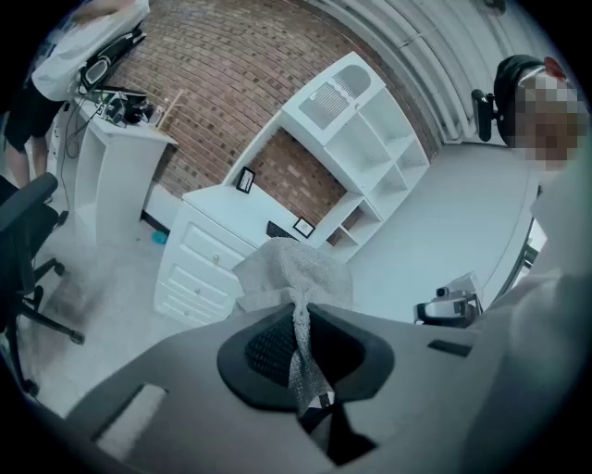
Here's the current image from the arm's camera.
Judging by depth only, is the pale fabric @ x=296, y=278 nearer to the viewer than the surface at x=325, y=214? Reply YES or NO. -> YES
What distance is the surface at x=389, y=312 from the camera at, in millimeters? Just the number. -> 667
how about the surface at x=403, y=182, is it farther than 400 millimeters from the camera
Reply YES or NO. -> YES
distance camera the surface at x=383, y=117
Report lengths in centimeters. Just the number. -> 77.8
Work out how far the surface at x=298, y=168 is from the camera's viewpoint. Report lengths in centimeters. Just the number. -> 100.3
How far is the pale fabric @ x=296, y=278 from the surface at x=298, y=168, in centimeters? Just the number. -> 103.6
